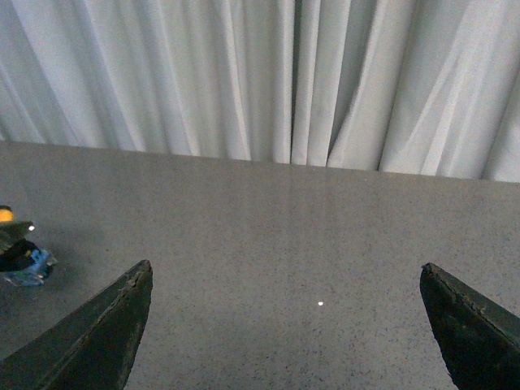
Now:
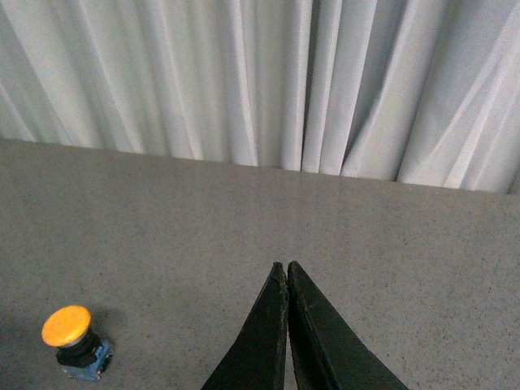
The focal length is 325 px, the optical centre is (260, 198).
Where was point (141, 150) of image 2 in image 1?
[143, 148]
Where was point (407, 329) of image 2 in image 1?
[379, 288]
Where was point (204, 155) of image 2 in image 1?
[201, 152]
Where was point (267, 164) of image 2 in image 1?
[259, 158]
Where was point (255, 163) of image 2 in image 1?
[248, 158]
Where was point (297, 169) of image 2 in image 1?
[287, 162]
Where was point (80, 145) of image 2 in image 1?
[86, 146]
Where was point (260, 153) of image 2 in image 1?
[253, 148]
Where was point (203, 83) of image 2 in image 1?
[199, 84]
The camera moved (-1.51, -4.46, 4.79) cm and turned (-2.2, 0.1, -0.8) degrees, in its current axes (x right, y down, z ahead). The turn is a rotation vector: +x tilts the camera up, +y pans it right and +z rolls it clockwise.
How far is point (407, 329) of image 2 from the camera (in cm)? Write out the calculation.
Same point in image 1: (379, 288)
Lens distortion: small
Corrected for the turn = (379, 288) rotated by (2.2, -0.1, 0.8) degrees = (376, 276)
Disparity in y = 276 − 329 = -53 px
Pixels from centre = 276 − 198 = 78 px
Depth = (focal length × move down − pixels from centre × move ahead) / disparity = (325 × (-4.46) − 78 × 4.79) / (-53) = (-1449.5 − 373.62) / (-53) = -1823.12 / (-53) = 34.4 cm
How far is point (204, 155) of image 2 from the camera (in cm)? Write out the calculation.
Same point in image 1: (201, 152)
Lens distortion: small
Corrected for the turn = (201, 152) rotated by (2.2, -0.1, 0.8) degrees = (201, 138)
Disparity in y = 138 − 155 = -17 px
Pixels from centre = 138 − 198 = -60 px
Depth = (focal length × move down − pixels from centre × move ahead) / disparity = (325 × (-4.46) − (-60) × 4.79) / (-17) = (-1449.5 − (-287.4)) / (-17) = -1162.1 / (-17) = 68.4 cm
